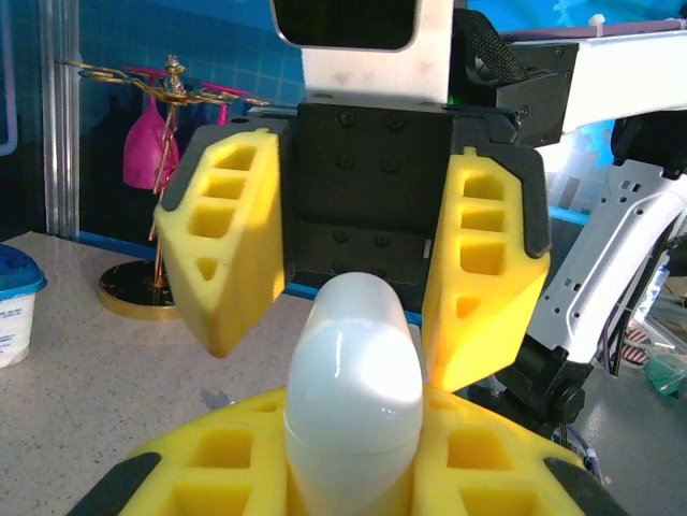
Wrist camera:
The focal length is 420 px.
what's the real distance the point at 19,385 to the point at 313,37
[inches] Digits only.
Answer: 18.7
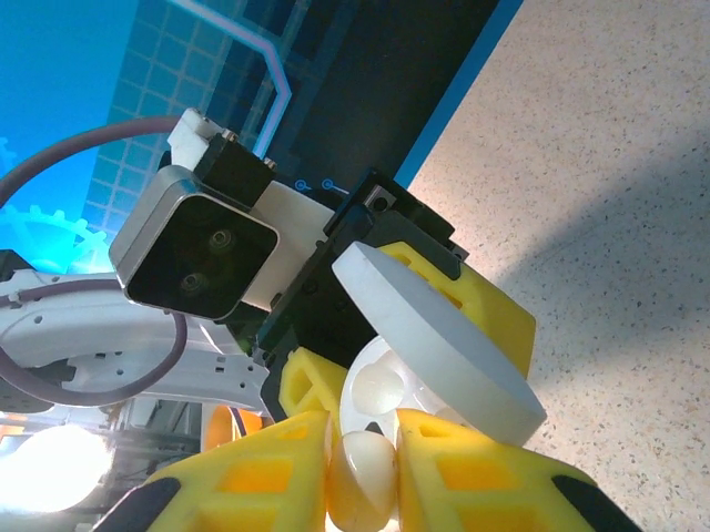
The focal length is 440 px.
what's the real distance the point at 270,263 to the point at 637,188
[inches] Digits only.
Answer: 12.3
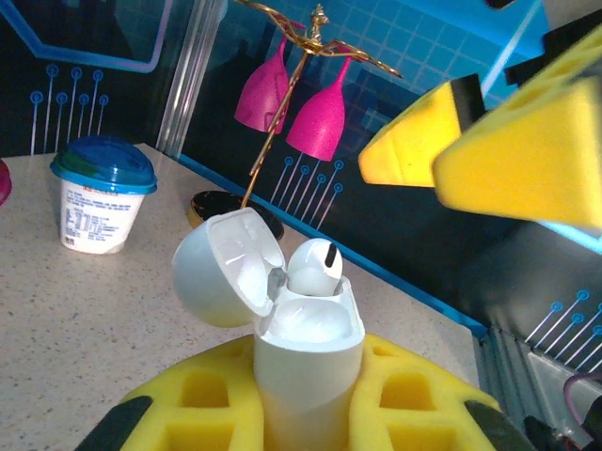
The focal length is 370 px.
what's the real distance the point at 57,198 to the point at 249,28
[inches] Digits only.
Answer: 17.3
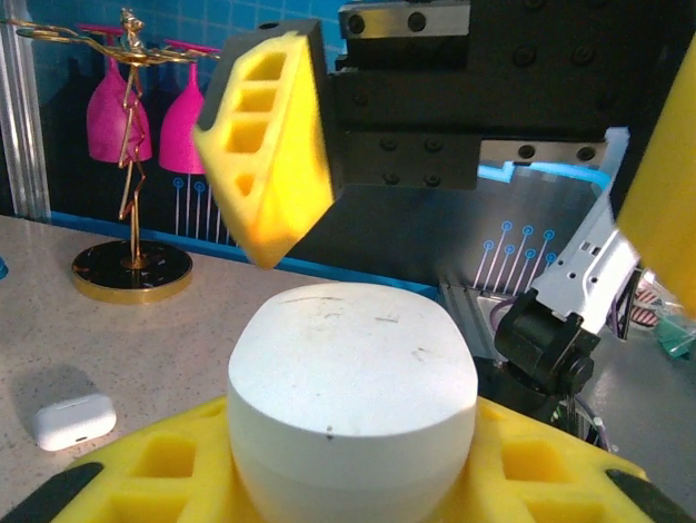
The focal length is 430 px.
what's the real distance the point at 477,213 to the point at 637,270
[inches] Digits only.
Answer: 10.2
